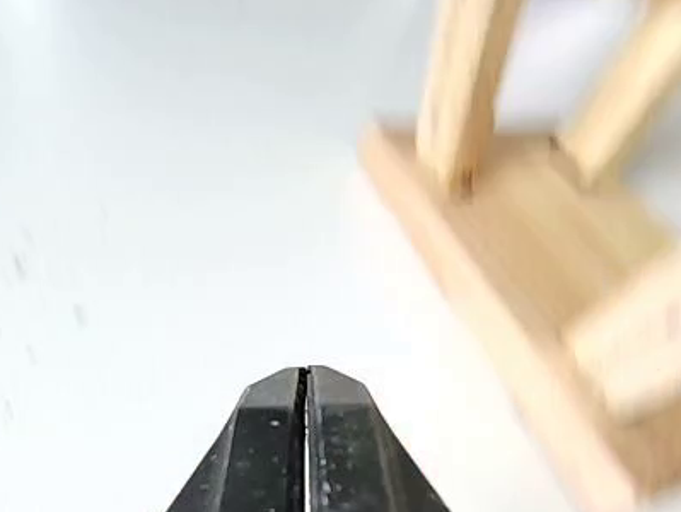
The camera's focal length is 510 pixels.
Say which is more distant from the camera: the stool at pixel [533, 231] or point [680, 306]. The stool at pixel [533, 231], it's more distant.
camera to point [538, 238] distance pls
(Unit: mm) 270 millimeters from the camera.
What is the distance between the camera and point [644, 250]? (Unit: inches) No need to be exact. That's 11 inches.
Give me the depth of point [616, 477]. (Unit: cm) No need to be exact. About 18 centimeters from the camera.
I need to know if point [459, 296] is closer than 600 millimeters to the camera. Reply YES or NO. YES.
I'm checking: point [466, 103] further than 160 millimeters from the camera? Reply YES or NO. YES.
